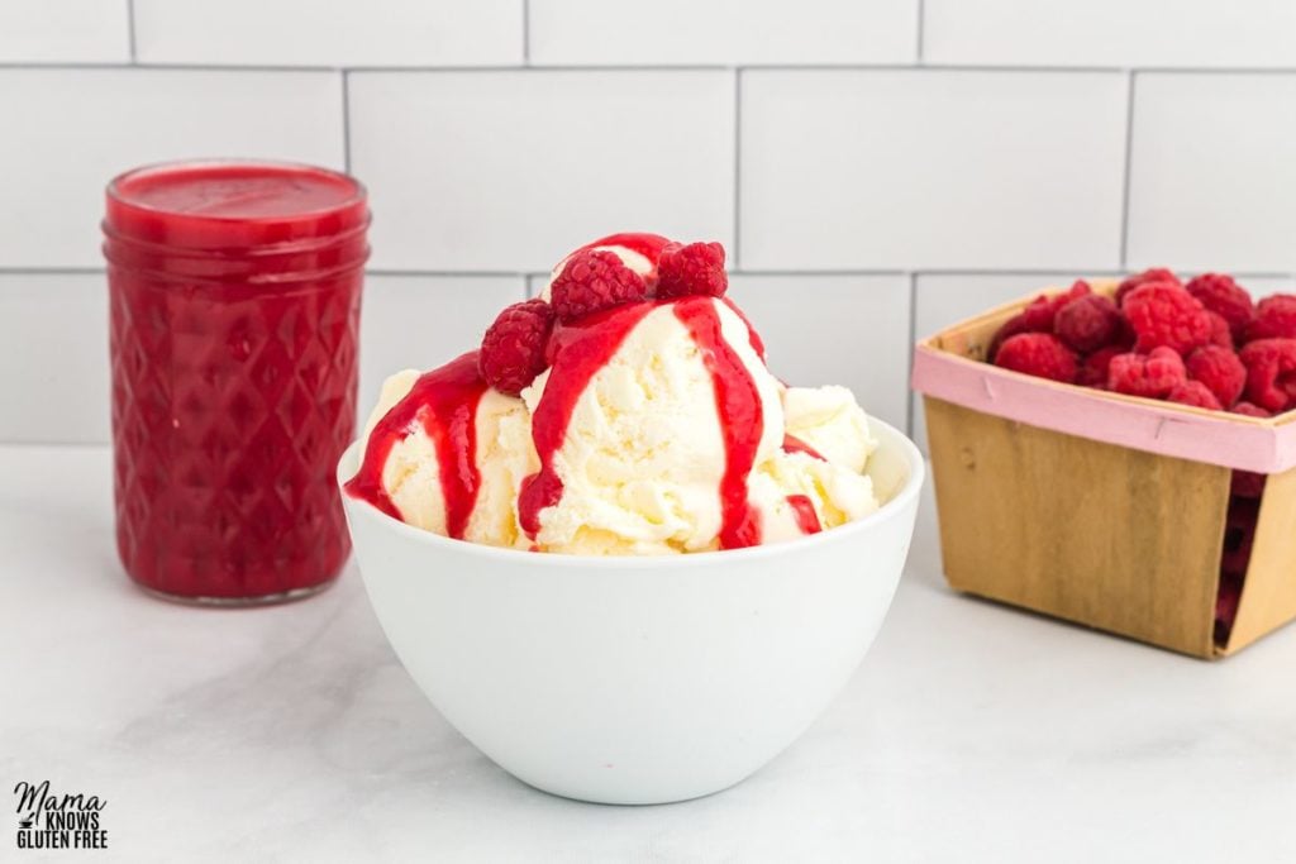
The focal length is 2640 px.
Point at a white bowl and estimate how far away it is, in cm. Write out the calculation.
Position in the image: (639, 645)
Edges: (400, 660), (877, 625)
Apparent size = √((877 - 400)² + (660 - 625)²) = 478 px
Physical size ≈ 11.4 cm
Depth = focal length · physical size / apparent size = 2640 · 11.4 / 478 = 63.0 cm
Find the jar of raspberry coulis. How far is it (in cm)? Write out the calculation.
Position in the image: (230, 375)
Edges: (227, 604), (238, 161)
Apparent size = √((238 - 227)² + (604 - 161)²) = 443 px
Physical size ≈ 12.8 cm
Depth = focal length · physical size / apparent size = 2640 · 12.8 / 443 = 76.3 cm
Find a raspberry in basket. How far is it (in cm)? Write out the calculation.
Position in the image: (1167, 318)
Edges: (1125, 301), (1209, 334)
Apparent size = √((1209 - 1125)² + (334 - 301)²) = 90 px
Physical size ≈ 2.5 cm
Depth = focal length · physical size / apparent size = 2640 · 2.5 / 90 = 73.3 cm
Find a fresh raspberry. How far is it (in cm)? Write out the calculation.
Position in the image: (594, 285)
Edges: (549, 294), (639, 275)
Apparent size = √((639 - 549)² + (294 - 275)²) = 92 px
Physical size ≈ 2.2 cm
Depth = focal length · physical size / apparent size = 2640 · 2.2 / 92 = 63.1 cm
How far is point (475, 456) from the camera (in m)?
0.656
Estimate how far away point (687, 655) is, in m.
0.622
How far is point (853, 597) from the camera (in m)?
0.639
